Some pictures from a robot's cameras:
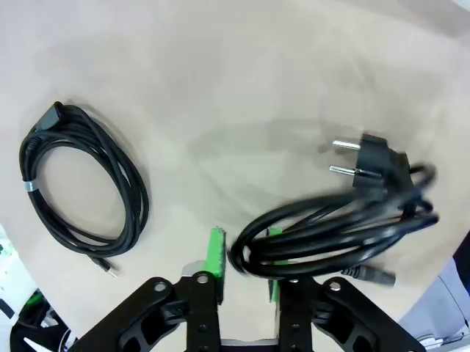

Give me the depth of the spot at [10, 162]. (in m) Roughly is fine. 0.22
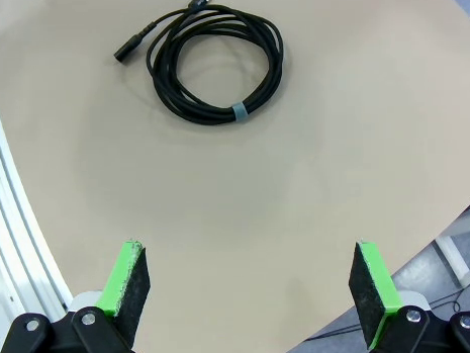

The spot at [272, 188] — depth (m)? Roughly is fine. 0.34
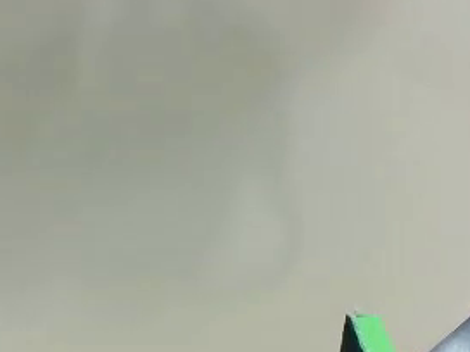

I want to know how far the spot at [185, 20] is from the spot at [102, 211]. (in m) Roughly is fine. 0.13
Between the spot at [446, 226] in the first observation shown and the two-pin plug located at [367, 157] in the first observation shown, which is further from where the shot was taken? spot at [446, 226] in the first observation shown
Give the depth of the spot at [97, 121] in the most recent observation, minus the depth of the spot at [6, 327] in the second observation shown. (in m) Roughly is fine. -0.06
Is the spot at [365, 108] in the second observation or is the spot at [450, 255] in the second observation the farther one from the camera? spot at [450, 255] in the second observation
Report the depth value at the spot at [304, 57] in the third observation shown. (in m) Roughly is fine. 0.39
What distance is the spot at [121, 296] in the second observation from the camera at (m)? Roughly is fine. 0.10
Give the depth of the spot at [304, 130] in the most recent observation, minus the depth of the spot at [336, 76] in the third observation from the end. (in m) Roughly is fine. 0.22
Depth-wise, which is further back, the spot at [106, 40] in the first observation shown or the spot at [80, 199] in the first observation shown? spot at [80, 199] in the first observation shown
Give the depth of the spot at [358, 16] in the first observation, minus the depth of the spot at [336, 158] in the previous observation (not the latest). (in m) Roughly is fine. -0.22
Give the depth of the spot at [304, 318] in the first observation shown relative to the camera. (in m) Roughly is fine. 0.08
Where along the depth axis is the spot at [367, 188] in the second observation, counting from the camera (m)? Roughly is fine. 0.34
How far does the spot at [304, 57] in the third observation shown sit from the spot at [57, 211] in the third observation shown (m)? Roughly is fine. 0.18
